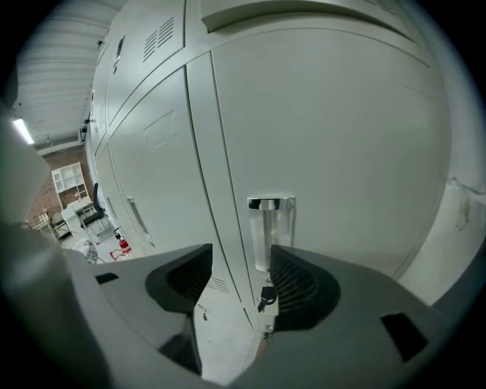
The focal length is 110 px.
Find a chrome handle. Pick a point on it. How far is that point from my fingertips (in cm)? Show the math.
Where the fingertips would meet: pixel (235, 246), depth ≈ 10.7 cm
Chrome handle: pixel (272, 228), depth ≈ 10.9 cm
Ahead = object depth - fingertip depth = 10.9 - 10.7 = 0.2 cm
Right of the fingertips ≈ 3.6 cm
Down from the fingertips ≈ -1.7 cm
Total distance = sqrt(ahead^2 + right^2 + down^2) = sqrt(0.2^2 + 3.6^2 + (-1.7)^2) = 4.0 cm
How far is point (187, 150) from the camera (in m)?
0.11
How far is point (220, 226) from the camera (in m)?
0.13
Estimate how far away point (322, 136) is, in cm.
7.0
